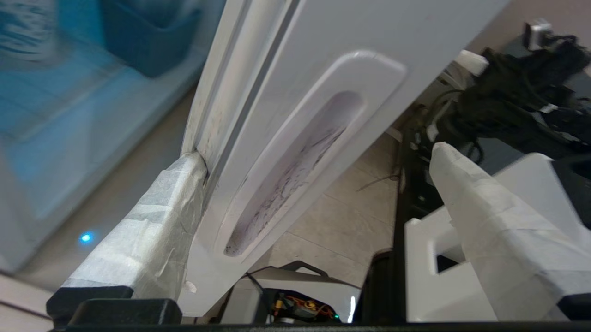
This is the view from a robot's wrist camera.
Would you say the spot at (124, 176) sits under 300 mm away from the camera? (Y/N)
N
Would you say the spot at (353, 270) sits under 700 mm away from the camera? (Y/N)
N
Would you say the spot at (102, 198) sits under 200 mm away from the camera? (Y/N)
N
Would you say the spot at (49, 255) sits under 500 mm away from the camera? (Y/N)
Y
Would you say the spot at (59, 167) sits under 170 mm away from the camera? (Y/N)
N
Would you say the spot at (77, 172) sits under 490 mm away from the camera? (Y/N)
Y
